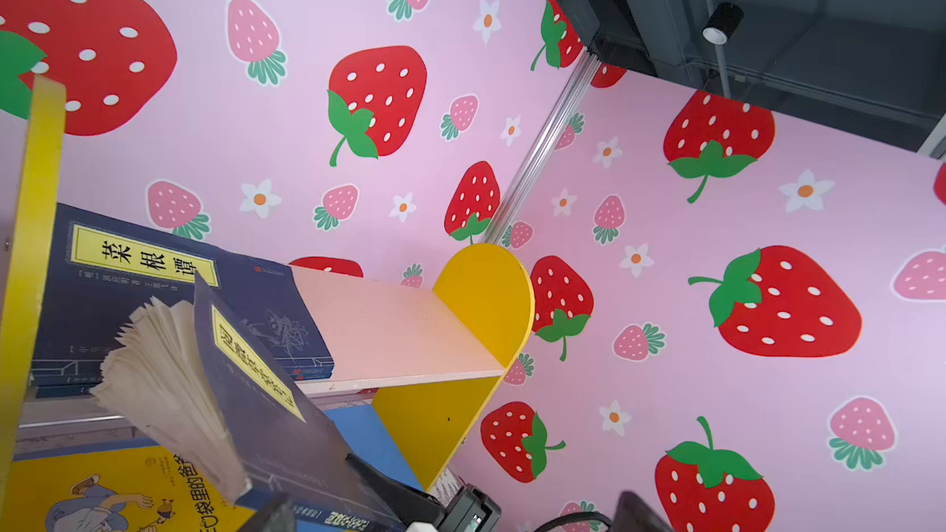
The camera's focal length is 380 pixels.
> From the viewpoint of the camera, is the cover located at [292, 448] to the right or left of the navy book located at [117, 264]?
right
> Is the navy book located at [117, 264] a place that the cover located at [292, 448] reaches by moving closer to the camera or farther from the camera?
farther
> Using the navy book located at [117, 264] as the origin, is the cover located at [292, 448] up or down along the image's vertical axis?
down
